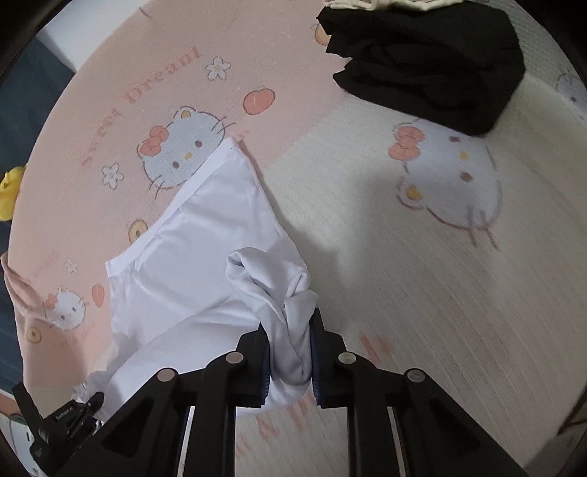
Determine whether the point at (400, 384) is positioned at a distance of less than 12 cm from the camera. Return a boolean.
True
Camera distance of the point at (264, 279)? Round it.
Roughly 12 cm.
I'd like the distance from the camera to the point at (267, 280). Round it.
Roughly 12 cm.
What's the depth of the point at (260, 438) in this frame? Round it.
Roughly 13 cm.
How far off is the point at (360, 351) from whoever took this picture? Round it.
Roughly 14 cm.
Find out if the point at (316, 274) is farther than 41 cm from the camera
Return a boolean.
False
